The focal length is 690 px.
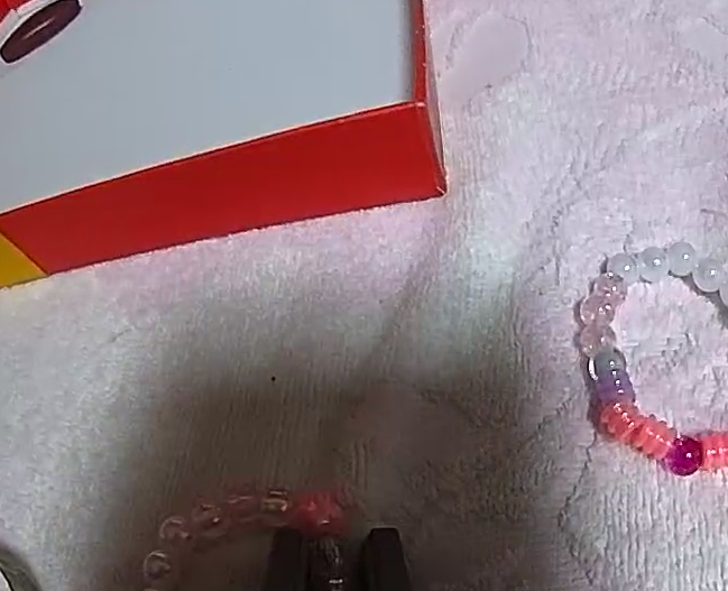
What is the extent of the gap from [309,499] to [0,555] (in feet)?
0.270

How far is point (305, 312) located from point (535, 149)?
0.256ft

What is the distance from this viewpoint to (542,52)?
0.213 m

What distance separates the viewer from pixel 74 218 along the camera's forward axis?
18.2 cm

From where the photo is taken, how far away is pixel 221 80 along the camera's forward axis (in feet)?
0.787

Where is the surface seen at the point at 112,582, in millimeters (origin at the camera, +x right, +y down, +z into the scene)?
(-54, 61, 133)

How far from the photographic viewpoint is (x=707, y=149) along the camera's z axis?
0.562ft

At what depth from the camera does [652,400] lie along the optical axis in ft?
0.428

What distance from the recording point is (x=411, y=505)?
12.8 centimetres

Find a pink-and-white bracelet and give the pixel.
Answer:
[679, 357]

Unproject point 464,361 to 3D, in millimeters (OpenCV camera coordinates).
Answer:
(22, 14, 146)

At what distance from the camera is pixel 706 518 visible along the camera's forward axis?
0.112 metres

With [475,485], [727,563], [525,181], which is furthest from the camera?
[525,181]

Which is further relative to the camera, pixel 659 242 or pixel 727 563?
pixel 659 242

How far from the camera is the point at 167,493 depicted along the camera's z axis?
0.143 m

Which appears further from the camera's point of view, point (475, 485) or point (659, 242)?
point (659, 242)

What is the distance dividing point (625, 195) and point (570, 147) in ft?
0.078

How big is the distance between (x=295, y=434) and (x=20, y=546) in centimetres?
7.5
